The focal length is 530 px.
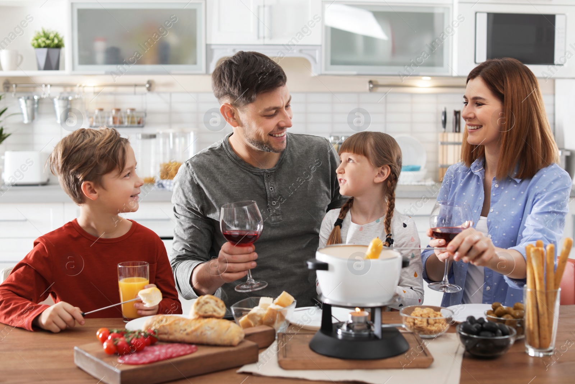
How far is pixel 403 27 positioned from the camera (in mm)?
3410

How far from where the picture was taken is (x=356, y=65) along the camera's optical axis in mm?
3449

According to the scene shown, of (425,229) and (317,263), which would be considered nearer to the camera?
(317,263)

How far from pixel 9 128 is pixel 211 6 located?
1.71m

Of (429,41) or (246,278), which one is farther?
(429,41)

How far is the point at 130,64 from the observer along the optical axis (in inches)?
134

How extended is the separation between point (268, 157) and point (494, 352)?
105cm

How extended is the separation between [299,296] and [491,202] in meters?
0.72

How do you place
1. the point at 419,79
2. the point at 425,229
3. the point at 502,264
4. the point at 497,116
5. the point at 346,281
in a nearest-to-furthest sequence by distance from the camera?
the point at 346,281 → the point at 502,264 → the point at 497,116 → the point at 425,229 → the point at 419,79

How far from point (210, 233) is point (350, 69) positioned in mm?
1956

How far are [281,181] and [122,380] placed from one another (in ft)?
3.40

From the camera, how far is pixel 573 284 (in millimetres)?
1693

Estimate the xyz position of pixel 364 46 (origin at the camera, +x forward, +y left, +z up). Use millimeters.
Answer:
(3430, -502, 947)

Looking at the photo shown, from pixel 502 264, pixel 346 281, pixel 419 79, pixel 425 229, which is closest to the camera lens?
pixel 346 281

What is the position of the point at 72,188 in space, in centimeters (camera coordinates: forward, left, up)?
(169, 69, 1)

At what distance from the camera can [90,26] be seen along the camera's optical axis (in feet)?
11.0

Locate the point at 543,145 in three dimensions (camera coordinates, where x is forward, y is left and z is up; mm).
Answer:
(1677, -813, 149)

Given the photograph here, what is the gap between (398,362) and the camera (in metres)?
1.02

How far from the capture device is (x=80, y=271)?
5.19 feet

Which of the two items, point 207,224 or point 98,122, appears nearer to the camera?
point 207,224

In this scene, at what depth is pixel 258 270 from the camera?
1.80 metres

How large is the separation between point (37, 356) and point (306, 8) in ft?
9.09

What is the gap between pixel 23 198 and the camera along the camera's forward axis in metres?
3.17
